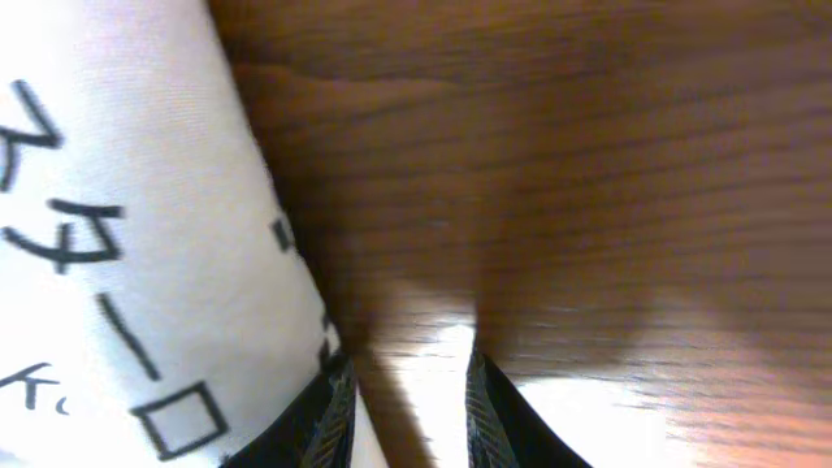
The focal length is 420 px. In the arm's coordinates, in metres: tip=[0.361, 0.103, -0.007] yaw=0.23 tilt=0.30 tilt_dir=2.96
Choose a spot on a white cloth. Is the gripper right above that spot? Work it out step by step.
White cloth: pixel (180, 313)
Going straight down, the gripper lands at: (418, 371)
Offset right in the picture ≈ -0.032 m
Offset up in the picture ≈ 0.029 m
Picture right, in the arm's axes = (cos(yaw), sin(yaw)) = (cos(0.23), sin(0.23)) = (0.974, 0.228)
Picture up, in the arm's axes = (-sin(yaw), cos(yaw)) = (-0.228, 0.974)
Move = offset right · picture right + offset up · picture up = -0.032 · (0.974, 0.228) + 0.029 · (-0.228, 0.974) = (-0.038, 0.021) m
Goal = tip + move = (0.361, 0.103) + (-0.038, 0.021) = (0.323, 0.124) m
Distance to move = √((-0.038)² + 0.021²) = 0.043 m
Lined up (within 0.02 m)? 0.043 ≥ 0.02, so no
